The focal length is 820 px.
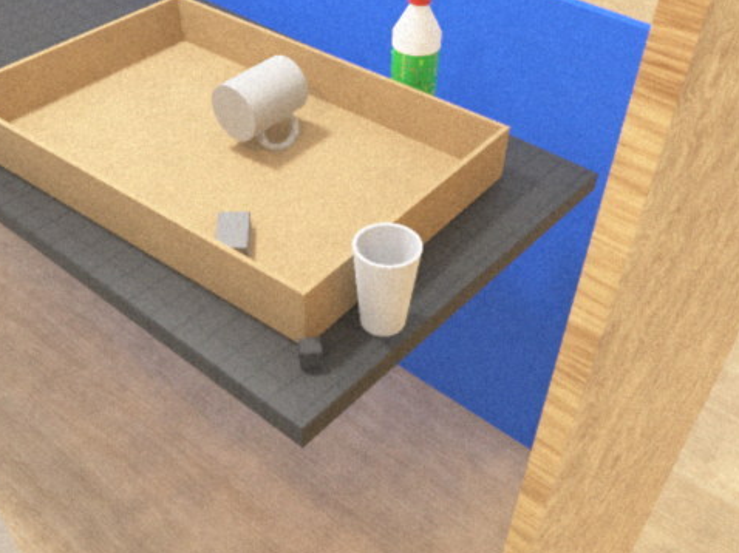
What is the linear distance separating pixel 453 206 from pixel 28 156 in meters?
0.52

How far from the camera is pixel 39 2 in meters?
1.44

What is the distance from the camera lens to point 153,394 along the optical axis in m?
1.89

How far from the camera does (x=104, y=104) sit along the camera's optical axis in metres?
1.19

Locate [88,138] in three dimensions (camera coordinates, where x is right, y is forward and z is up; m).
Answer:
(-0.380, 1.122, 0.187)

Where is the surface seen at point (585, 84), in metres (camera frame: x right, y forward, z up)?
(0.329, 1.260, 0.294)

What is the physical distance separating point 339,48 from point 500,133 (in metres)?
0.64

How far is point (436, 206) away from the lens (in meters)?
0.96

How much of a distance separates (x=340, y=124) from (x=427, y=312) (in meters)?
0.39

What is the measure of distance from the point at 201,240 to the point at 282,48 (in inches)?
18.09

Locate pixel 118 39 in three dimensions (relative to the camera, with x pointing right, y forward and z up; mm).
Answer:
(-374, 1237, 353)

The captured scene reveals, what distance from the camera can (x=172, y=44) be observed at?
1.33 metres

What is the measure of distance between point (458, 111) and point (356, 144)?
0.15m

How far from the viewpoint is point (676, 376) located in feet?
2.58

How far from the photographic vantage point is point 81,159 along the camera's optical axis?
108.3 centimetres

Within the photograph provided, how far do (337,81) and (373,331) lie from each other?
1.516 feet

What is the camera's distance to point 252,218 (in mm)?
1002

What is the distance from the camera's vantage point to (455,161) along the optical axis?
3.638ft
